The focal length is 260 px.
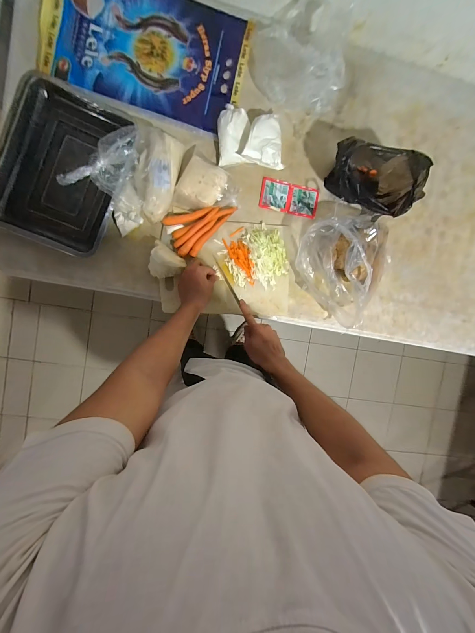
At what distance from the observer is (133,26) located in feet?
1.916

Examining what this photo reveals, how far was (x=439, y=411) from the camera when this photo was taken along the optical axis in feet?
5.050

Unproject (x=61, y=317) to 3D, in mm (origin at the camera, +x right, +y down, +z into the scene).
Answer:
(-915, 5, 1336)

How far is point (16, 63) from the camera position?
0.556 m

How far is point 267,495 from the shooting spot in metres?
0.206

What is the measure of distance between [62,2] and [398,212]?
0.857 meters

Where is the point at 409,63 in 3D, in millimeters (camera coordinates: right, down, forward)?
(447, -656, 667)

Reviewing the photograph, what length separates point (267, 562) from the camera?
161mm

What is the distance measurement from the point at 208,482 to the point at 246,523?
3.9 centimetres

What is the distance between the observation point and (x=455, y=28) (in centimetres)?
58.3

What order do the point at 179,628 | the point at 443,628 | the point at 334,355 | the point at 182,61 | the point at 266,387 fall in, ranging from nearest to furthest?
the point at 179,628 < the point at 443,628 < the point at 266,387 < the point at 182,61 < the point at 334,355

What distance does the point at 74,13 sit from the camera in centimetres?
55.7

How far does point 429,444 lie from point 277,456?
71.52 inches

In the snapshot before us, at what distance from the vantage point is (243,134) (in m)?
0.620

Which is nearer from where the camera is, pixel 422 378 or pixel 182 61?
pixel 182 61

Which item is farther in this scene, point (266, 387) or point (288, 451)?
point (266, 387)

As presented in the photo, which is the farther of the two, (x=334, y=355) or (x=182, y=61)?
(x=334, y=355)

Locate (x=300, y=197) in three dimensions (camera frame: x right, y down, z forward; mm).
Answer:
(167, -316, 684)

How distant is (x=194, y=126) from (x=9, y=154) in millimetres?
418

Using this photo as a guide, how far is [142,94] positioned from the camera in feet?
1.978

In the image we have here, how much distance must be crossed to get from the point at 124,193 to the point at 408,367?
65.14 inches

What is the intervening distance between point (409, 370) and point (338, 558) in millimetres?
1634

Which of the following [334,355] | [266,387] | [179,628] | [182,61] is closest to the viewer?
[179,628]
